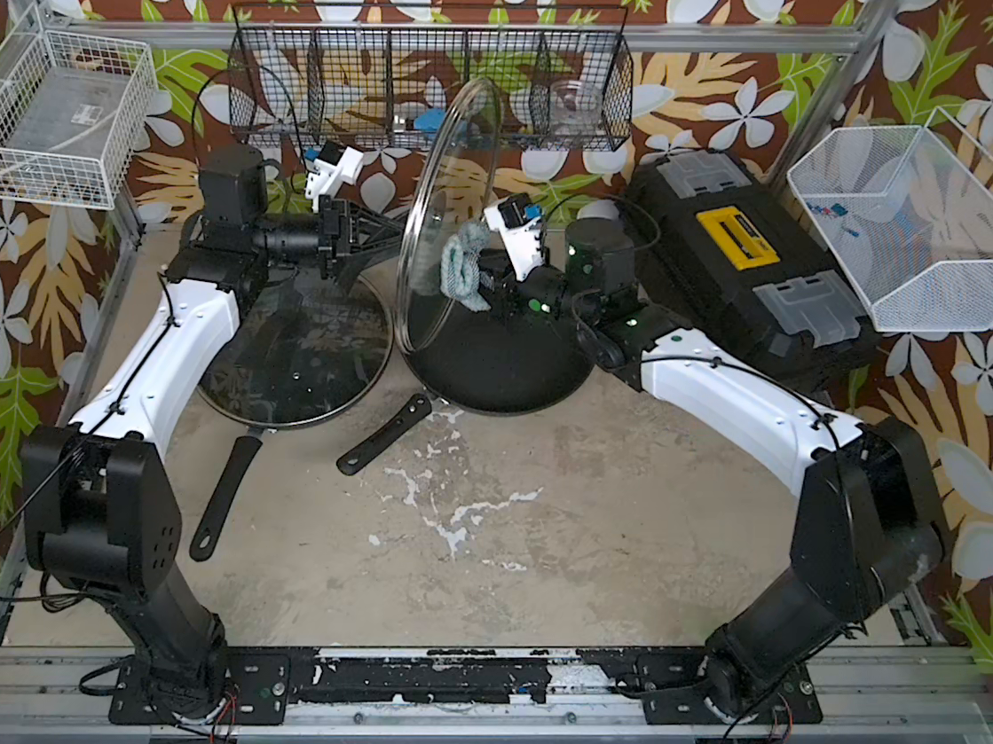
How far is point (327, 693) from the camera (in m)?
0.756
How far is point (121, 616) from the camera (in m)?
0.539
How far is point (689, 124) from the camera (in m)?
1.100
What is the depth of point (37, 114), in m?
0.877
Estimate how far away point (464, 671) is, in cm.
77.3
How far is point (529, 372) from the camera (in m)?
0.986
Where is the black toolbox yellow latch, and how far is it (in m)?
(769, 285), 0.904 m
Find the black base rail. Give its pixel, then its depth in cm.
(672, 685), 75.5 cm
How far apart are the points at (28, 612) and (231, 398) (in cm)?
38.2
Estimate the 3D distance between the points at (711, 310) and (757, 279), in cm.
7.6
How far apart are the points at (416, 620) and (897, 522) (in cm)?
53.8
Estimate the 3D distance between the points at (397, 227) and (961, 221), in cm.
68.8
